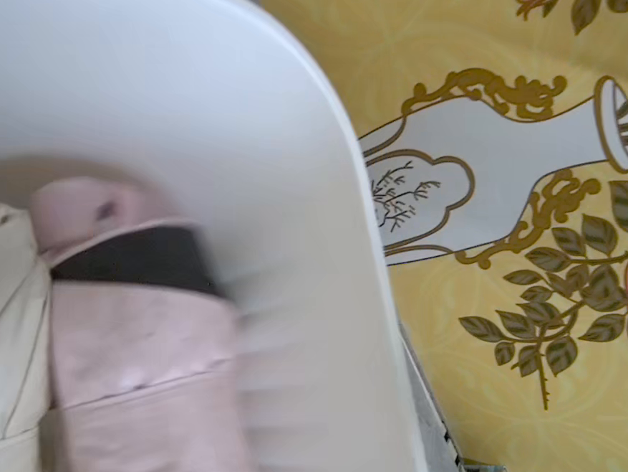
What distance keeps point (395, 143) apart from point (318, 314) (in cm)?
27.4

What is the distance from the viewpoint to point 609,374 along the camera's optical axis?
41.2cm

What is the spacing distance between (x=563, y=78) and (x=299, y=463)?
0.31 metres

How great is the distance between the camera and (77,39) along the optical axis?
5.72 inches

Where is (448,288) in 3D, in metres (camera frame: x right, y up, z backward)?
(0.132, -0.049, -0.461)

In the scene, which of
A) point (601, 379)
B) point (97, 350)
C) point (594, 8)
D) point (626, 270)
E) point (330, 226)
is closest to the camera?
point (97, 350)

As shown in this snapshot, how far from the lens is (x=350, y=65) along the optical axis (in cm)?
42.8

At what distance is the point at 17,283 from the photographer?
145 mm

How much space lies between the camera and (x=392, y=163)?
0.44 meters

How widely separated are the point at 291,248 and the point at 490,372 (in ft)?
1.17

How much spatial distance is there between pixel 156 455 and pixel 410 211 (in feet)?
1.10

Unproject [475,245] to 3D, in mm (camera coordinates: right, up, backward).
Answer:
(148, -10, -431)

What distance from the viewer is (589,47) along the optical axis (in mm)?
340

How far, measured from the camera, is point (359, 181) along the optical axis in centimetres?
17.6

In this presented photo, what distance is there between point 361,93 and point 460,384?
0.29 m

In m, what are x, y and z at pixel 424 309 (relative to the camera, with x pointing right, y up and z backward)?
(0.114, -0.071, -0.480)

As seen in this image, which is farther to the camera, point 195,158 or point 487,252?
point 487,252

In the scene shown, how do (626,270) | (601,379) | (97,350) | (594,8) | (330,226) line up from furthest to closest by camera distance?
(601,379) > (626,270) > (594,8) > (330,226) > (97,350)

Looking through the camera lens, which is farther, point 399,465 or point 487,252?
point 487,252

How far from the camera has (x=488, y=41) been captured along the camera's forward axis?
0.37 m

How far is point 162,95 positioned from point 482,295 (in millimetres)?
359

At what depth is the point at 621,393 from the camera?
1.355 feet

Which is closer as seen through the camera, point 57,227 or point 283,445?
point 57,227
